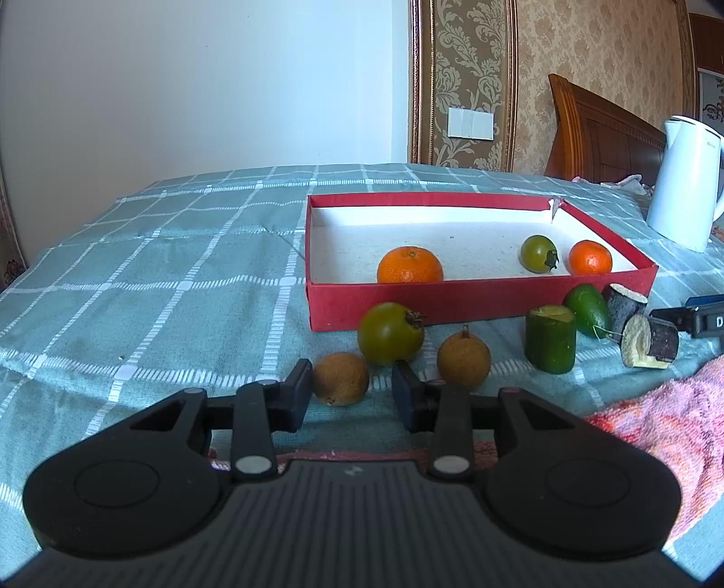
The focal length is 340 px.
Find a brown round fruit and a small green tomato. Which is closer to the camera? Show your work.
Brown round fruit: pixel (340, 379), depth ≈ 14.7 cm
Small green tomato: pixel (538, 253), depth ≈ 25.6 cm
Compare the depths: 14.7 < 25.6
Closer to the camera: brown round fruit
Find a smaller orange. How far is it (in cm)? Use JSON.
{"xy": [589, 258], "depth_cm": 24.3}
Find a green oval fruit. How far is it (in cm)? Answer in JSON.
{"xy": [587, 309], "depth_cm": 18.8}
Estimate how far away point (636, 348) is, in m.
0.158
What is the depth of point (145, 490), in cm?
4.5
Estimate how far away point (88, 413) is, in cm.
13.2
